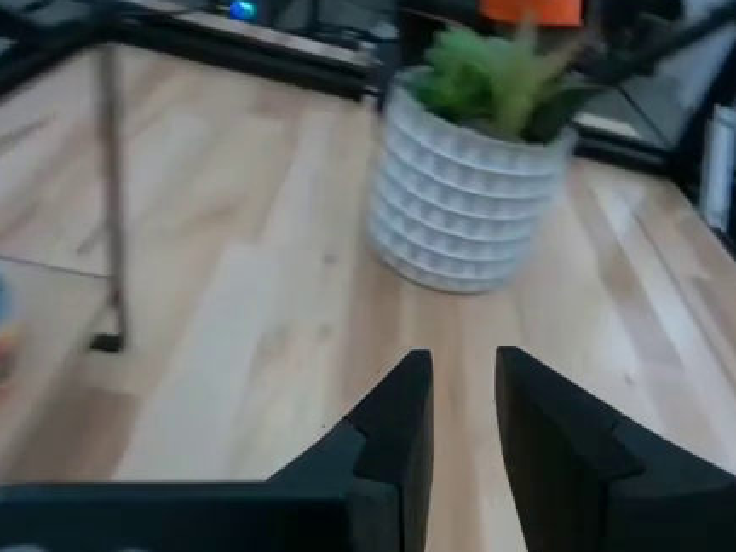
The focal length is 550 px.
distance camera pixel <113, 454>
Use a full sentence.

The estimated depth of pixel <113, 454> from the camera is 11 inches.

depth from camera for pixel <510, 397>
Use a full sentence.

The camera sees pixel <510, 397> at a depth of 4 inches.

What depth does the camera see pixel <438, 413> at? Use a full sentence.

The camera sees pixel <438, 413> at a depth of 13 inches.

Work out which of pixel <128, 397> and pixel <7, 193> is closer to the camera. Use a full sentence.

In the depth comparison of pixel <128, 397> and pixel <7, 193>, the closer one is pixel <128, 397>.

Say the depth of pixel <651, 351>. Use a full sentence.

The distance between the lens and pixel <651, 351> is 16 inches.

